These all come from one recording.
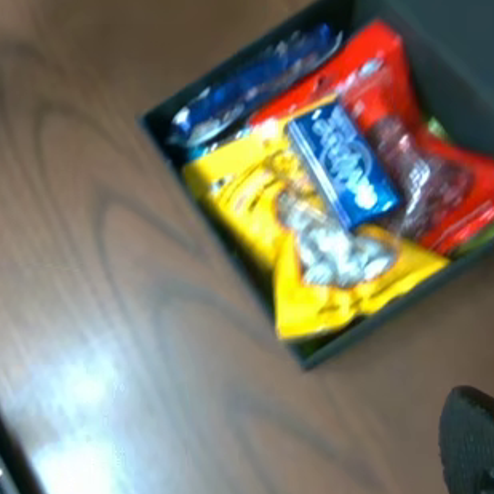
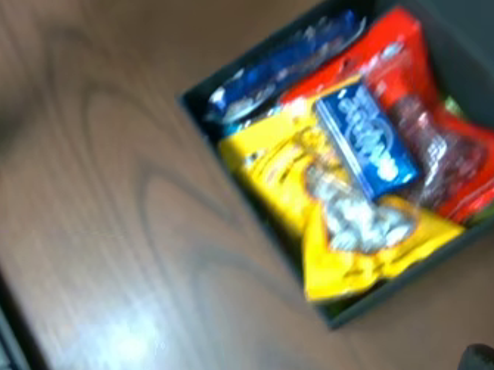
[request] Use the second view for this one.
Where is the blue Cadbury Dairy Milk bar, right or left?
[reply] right
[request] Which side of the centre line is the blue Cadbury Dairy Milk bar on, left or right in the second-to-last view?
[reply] right
